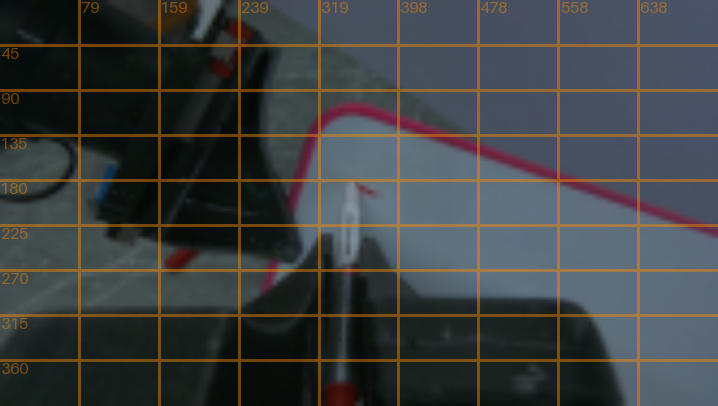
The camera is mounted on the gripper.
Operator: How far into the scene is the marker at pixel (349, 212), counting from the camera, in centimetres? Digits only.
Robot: 16.6
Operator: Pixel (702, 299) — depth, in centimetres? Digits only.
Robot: 27.1
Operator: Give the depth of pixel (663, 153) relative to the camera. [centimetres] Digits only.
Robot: 53.1
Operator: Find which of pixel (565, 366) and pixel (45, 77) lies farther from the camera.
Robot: pixel (45, 77)
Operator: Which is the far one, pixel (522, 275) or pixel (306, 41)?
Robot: pixel (306, 41)
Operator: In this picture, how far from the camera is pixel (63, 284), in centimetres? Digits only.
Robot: 32.2
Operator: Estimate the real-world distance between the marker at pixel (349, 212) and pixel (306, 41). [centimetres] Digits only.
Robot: 51.8
